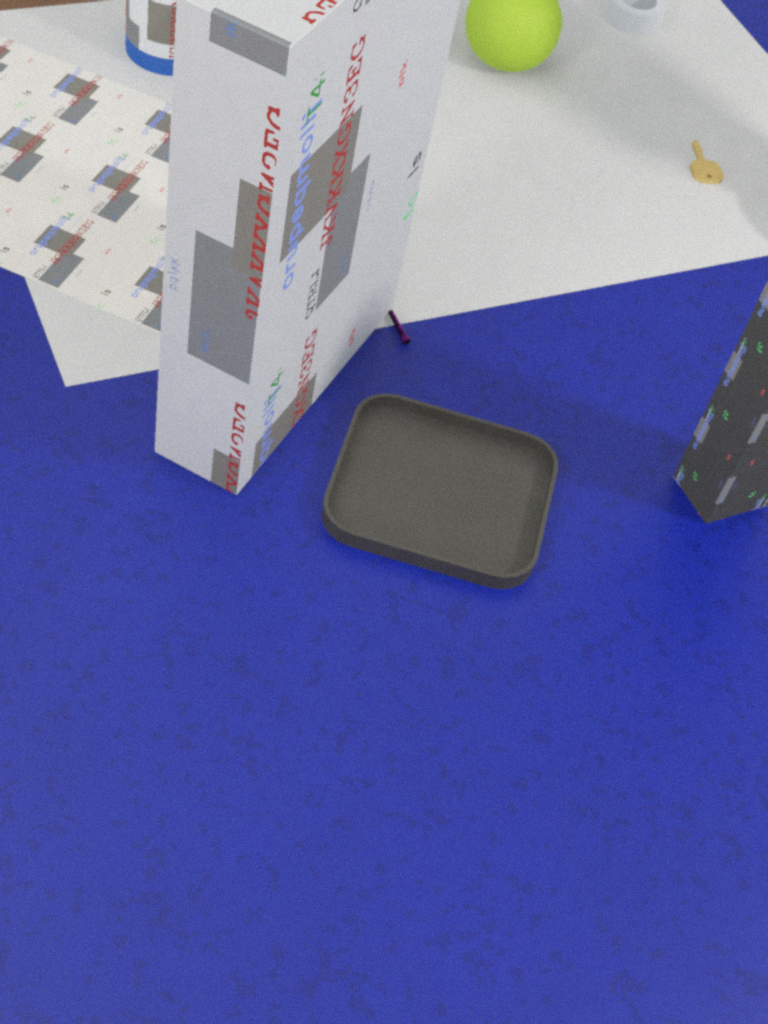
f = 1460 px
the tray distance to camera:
34.3 inches.
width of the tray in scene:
5.1 inches.
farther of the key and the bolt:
The key.
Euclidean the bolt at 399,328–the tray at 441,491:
5.3 inches.
